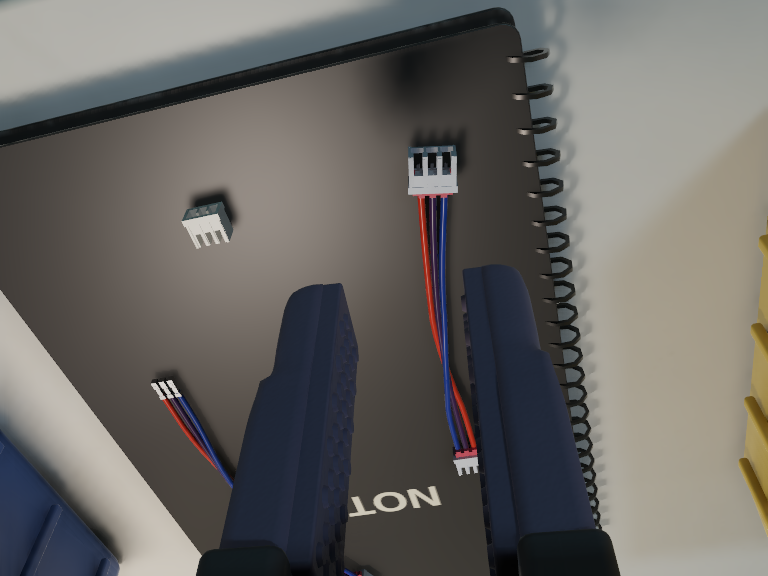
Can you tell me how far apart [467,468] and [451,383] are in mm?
36

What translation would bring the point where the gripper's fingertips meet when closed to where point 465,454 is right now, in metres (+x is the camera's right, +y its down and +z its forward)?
(0.021, 0.047, 0.085)

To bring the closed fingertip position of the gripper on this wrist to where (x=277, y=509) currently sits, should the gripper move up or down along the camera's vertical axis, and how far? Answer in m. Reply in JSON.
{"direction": "down", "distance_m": 0.024}

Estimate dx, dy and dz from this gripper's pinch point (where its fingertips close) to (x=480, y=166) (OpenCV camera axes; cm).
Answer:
(1.8, -3.2, 3.0)

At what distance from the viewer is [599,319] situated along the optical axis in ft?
0.67

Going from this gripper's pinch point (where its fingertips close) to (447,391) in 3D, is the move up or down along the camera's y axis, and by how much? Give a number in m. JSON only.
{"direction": "down", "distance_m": 0.025}

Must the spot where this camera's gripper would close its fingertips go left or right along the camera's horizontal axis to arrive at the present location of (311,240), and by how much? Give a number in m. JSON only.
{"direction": "left", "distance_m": 0.022}

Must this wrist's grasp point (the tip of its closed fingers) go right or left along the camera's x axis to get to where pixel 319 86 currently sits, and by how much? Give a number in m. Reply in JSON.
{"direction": "left", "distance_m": 0.018}

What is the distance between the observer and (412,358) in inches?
7.80

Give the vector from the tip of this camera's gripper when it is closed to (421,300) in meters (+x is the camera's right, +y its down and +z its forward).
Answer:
(0.005, -0.001, 0.055)

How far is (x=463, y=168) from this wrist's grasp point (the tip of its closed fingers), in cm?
4.5

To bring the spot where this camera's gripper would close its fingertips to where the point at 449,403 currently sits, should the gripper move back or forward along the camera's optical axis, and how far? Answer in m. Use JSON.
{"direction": "forward", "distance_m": 0.072}

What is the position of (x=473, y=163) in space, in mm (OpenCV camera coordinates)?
(20, -28, 159)

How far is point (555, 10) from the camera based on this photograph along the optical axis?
150mm

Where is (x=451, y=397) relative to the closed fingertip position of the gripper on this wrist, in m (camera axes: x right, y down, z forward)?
(0.015, 0.028, 0.071)

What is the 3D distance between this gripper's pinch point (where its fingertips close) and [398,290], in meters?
0.05

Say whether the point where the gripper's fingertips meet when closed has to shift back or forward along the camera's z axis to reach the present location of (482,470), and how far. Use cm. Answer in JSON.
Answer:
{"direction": "back", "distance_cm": 3.6}

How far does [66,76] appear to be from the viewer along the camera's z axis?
6.33 inches
